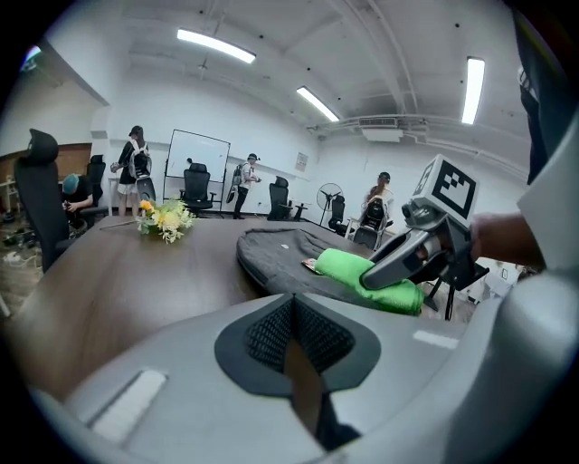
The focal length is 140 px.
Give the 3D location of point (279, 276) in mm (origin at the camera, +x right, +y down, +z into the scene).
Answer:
(-18, 72, 194)

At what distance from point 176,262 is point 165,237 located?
14.8 centimetres

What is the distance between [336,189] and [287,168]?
5.098 ft

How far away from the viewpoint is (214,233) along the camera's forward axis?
17.83 inches

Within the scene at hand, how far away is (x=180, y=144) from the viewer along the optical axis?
1858 mm

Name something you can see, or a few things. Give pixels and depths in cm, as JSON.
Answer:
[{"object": "whiteboard", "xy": [194, 158], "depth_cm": 213.0}]

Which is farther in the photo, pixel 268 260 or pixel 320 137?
pixel 320 137

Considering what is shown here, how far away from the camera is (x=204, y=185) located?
2.288 m

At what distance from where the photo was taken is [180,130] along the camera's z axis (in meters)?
1.755

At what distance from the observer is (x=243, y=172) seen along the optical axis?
2764mm

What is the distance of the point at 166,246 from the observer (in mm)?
293

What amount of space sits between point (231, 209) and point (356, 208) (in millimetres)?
3297

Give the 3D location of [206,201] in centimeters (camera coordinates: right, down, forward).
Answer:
(-157.5, -49.2, 228.9)

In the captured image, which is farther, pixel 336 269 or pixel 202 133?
pixel 202 133

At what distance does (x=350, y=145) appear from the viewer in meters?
3.502

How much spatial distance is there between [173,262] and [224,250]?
141 millimetres

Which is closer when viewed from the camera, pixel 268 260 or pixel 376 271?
pixel 376 271

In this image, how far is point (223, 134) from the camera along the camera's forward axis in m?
2.446
